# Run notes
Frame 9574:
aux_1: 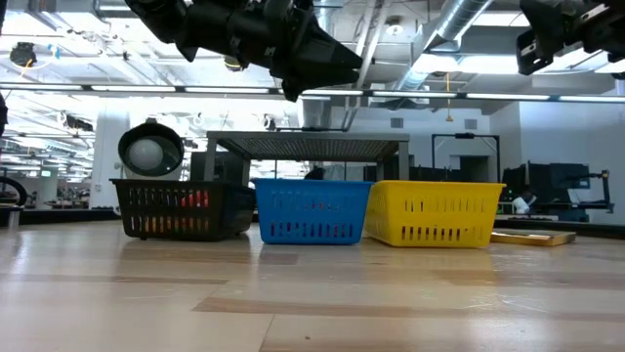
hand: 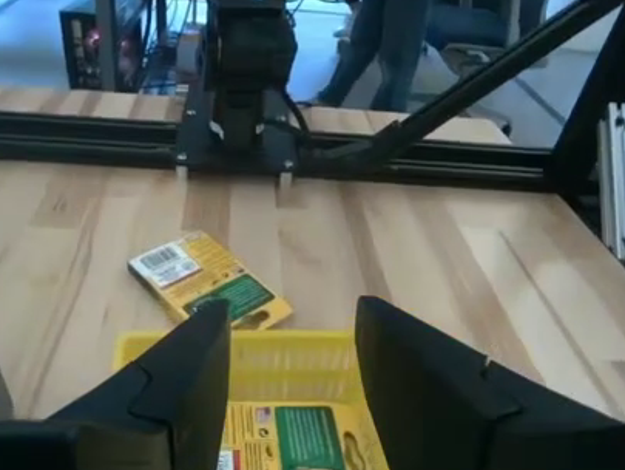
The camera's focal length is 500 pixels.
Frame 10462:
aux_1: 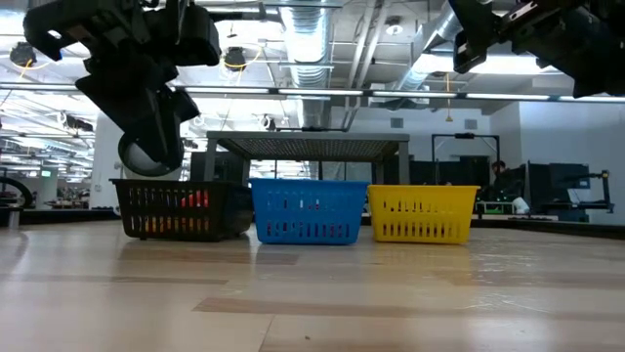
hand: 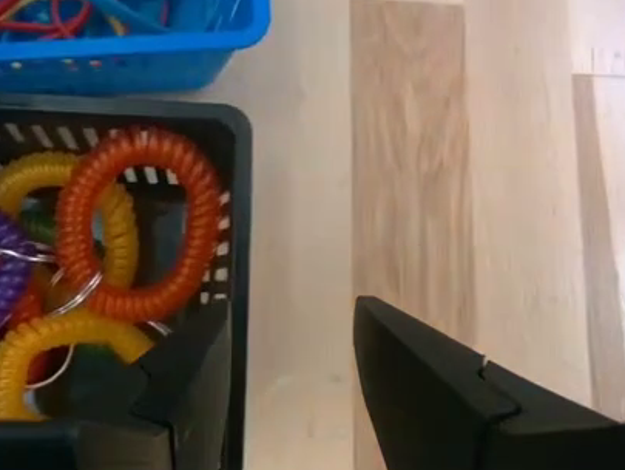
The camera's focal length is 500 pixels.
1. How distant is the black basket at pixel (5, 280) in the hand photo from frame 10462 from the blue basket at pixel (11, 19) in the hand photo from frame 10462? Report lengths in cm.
About 10 centimeters apart.
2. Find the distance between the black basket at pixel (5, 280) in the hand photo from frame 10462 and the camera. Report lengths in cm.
13 centimeters or so.
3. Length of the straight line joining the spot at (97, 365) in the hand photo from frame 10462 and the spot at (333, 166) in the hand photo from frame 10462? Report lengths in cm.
Somewhere around 11 centimeters.
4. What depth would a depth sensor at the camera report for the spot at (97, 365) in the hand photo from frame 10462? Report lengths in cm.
Depth: 16 centimeters.
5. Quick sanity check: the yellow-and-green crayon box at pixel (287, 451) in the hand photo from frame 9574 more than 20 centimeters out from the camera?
Yes.
